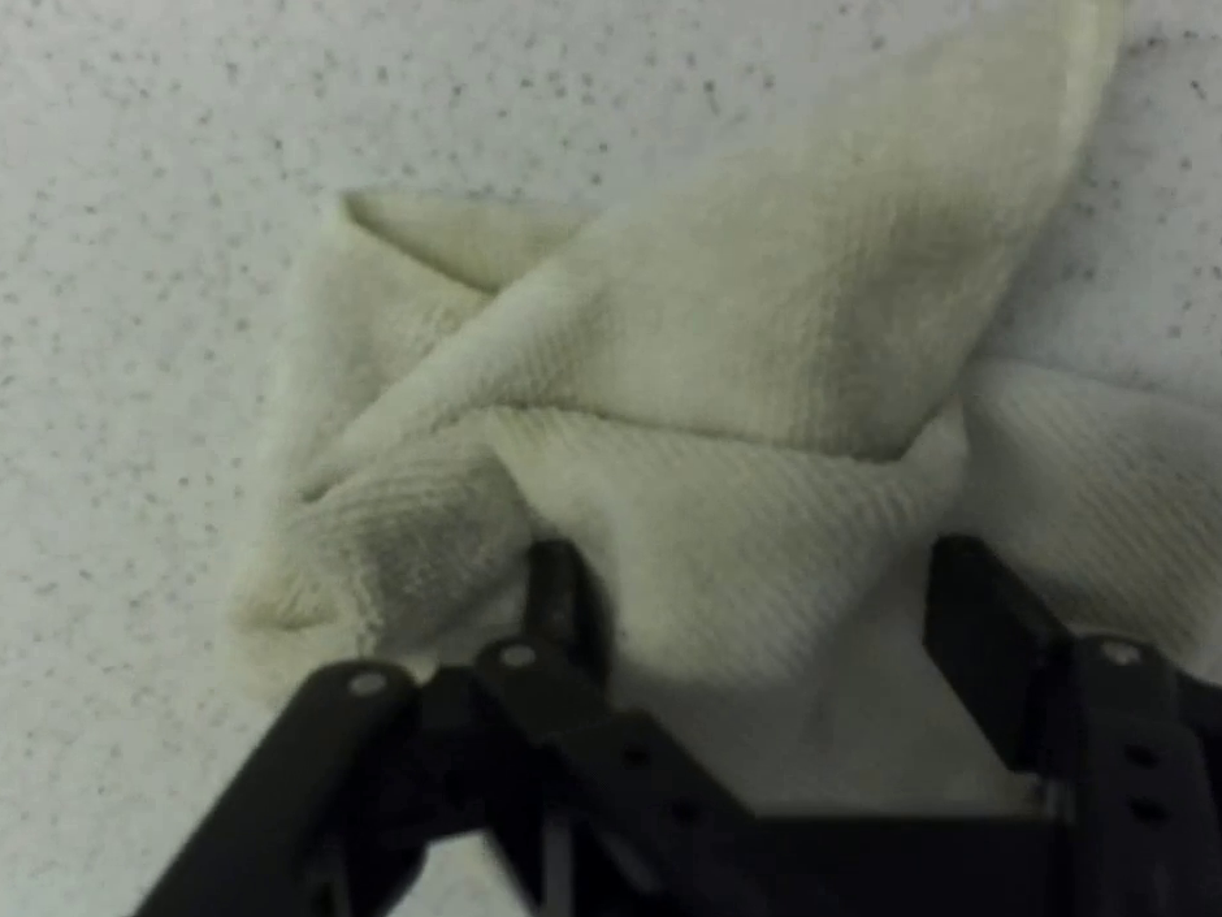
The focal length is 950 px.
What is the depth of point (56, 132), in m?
0.150
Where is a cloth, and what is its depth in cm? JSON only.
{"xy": [663, 381], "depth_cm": 15.0}
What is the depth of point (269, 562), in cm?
15.7
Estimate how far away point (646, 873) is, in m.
0.082
